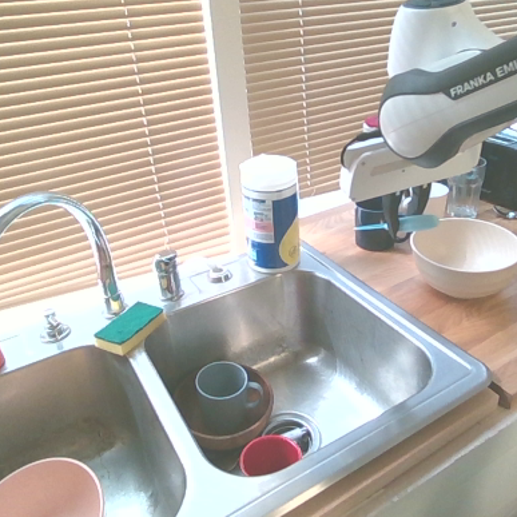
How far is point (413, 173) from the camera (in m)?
0.725
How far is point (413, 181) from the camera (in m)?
0.734
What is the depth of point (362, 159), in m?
0.682
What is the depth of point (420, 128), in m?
0.513
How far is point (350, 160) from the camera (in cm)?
69.5
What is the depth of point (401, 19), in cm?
59.7
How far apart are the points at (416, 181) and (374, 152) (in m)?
0.092
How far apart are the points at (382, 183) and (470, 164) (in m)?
0.137
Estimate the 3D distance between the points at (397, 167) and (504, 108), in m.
0.267
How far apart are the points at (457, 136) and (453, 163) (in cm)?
25.5
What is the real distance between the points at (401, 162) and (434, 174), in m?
0.063
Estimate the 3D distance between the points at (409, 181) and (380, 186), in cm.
4.5
